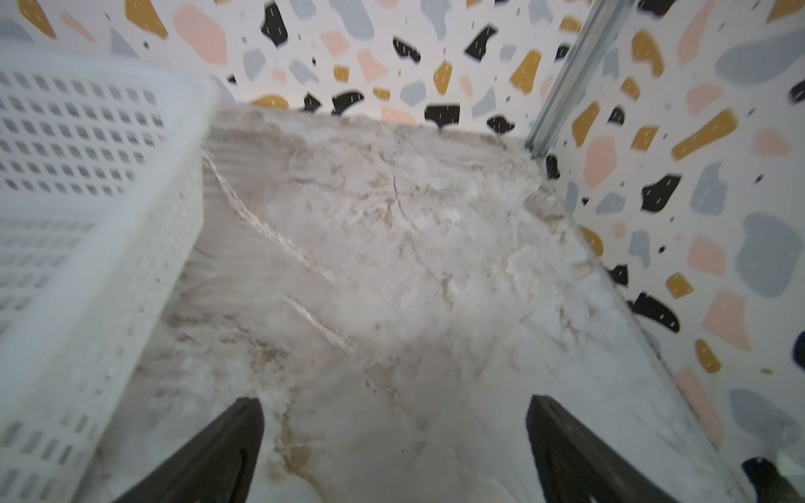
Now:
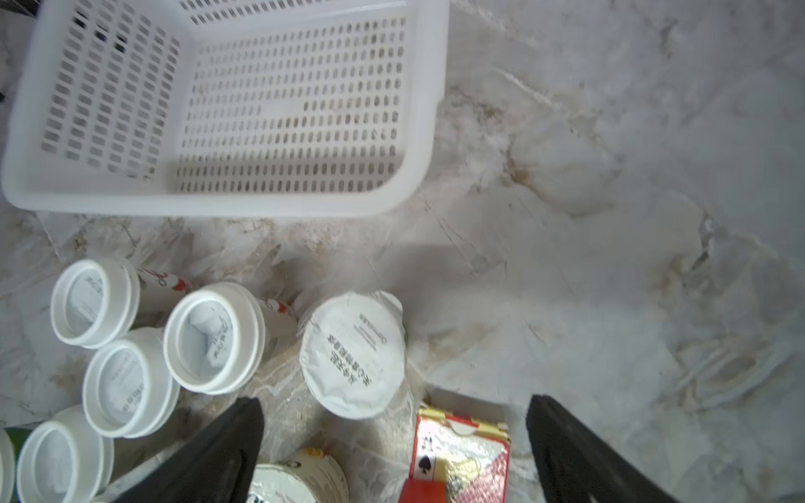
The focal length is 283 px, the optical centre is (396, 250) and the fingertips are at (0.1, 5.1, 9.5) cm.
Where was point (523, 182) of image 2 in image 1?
[300, 470]
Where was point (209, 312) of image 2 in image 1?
out of view
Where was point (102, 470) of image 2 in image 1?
out of view
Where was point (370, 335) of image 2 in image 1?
out of view
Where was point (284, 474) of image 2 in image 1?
out of view
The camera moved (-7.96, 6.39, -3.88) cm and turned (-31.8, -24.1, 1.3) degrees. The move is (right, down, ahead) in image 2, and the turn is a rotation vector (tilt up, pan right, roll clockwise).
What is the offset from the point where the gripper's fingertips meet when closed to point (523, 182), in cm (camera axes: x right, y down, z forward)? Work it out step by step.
Match in image 1: (300, 470)
Lens distortion: small, but non-square pixels can throw off triangulation
Depth ≈ 23.5 cm
Right of the camera ≈ 10.5 cm
Down from the camera ≈ -5.3 cm
From the fingertips = (right, down, depth) − fingertips = (10.5, -5.3, 23.5) − (0.1, 5.1, 9.5) = (10.4, -10.4, 14.0) cm
Between the fingers? no
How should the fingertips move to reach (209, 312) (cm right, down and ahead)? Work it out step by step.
Match in image 1: out of view, so can't triangulate
Depth ≈ 20.7 cm
Right of the camera ≈ -13.7 cm
Down from the camera ≈ 4.2 cm
From the fingertips = (right, down, depth) − fingertips = (-13.7, 4.2, 20.7) − (0.1, 5.1, 9.5) = (-13.8, -0.9, 11.2) cm
Between the fingers? no
